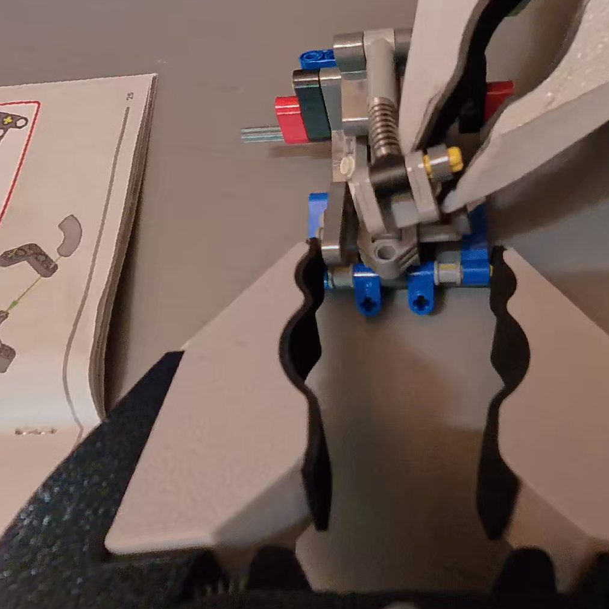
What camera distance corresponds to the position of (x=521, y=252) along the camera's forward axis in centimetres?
14.7

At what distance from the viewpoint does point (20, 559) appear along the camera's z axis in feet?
0.228

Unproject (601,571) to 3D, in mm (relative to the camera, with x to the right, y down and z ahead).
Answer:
(38, 34, 54)

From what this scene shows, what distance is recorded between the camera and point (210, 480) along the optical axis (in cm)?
7.4

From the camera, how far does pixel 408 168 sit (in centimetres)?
10.2

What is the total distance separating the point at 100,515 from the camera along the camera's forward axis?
0.239ft

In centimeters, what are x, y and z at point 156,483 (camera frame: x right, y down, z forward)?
(-1.9, 2.6, 7.6)

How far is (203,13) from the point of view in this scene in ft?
0.691

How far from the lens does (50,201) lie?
0.633 ft

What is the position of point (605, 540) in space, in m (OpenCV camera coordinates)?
(0.039, 0.031, 0.056)

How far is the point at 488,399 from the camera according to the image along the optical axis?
13.7cm

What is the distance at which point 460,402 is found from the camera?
0.456 ft
